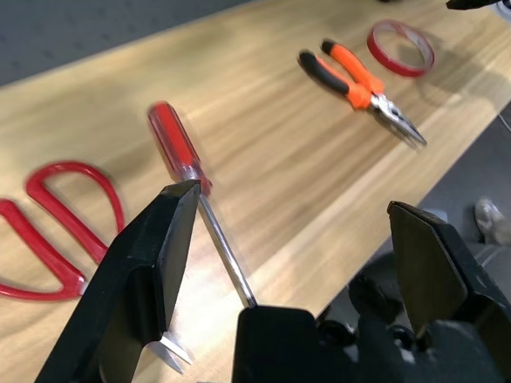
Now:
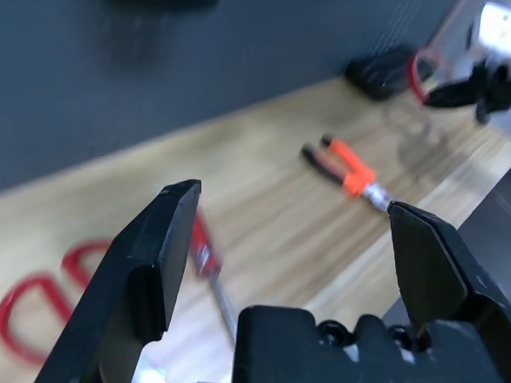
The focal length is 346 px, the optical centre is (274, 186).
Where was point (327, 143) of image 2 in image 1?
[327, 50]
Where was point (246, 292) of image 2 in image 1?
[241, 214]
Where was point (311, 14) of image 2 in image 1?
out of view
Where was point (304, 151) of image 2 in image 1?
[302, 58]
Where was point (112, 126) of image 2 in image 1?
[68, 21]
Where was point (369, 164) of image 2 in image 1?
[376, 73]
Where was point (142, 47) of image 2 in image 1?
out of view
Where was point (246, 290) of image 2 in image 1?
[241, 211]
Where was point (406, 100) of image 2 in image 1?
[418, 1]
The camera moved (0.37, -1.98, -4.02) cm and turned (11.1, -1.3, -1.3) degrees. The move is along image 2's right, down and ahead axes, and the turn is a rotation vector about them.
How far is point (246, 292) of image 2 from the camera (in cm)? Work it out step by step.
In image 1: (241, 214)
Lens distortion: small
Without the rotation = (241, 214) rotated by (-11.1, 1.3, 1.3) degrees = (246, 283)
Parallax in y = 283 - 292 = -9 px, too small to triangulate
Depth: about 29.7 cm
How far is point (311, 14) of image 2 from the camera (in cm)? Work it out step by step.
In image 1: out of view, so can't triangulate
Depth: about 43.4 cm
